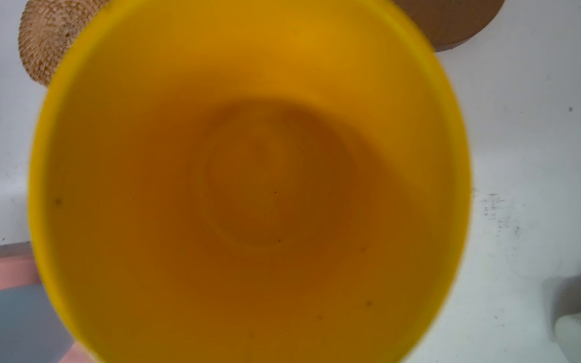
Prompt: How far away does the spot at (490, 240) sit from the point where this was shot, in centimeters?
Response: 22.4

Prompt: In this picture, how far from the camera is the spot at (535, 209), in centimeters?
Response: 22.5

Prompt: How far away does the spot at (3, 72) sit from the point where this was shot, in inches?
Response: 8.7

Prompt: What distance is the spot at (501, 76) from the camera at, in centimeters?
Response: 22.7

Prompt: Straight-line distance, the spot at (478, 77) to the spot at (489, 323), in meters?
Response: 0.189

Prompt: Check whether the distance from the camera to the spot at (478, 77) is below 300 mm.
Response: Yes.

